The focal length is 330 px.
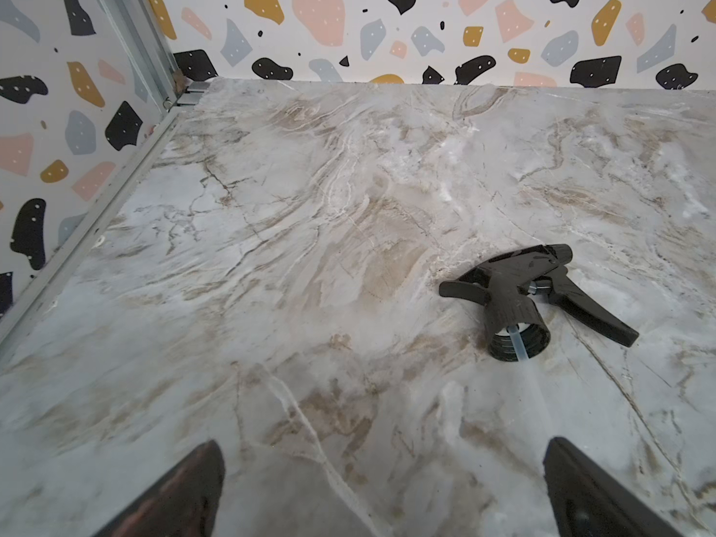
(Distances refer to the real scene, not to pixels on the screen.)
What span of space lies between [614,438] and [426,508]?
0.10 meters

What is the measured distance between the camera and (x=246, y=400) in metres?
0.18

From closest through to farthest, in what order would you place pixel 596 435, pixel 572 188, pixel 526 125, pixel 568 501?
pixel 568 501 → pixel 596 435 → pixel 572 188 → pixel 526 125

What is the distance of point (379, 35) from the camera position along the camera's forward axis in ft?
1.24

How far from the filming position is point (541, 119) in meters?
0.33

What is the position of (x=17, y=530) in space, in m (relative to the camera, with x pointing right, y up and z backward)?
(-0.146, -0.106, -0.152)

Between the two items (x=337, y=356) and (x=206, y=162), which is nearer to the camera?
(x=337, y=356)

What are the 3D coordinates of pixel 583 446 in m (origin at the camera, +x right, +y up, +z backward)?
(0.110, -0.082, -0.149)

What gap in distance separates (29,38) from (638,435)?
505 millimetres

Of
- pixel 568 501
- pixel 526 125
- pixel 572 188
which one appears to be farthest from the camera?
pixel 526 125

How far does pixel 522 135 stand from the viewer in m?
0.31

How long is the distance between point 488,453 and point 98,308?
0.24 meters

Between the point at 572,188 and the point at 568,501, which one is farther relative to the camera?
the point at 572,188

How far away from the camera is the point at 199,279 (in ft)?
0.75

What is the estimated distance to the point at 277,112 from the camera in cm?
35.5

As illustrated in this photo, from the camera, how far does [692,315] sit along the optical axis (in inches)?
7.27

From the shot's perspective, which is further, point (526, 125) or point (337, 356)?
point (526, 125)

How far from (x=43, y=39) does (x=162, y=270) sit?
24.2 cm

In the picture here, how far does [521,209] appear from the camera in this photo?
9.78 inches

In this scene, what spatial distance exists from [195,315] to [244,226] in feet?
0.24

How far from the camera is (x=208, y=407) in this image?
17.7 centimetres

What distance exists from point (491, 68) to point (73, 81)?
1.440 ft

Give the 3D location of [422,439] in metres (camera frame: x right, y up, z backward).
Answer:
(0.032, -0.079, -0.158)
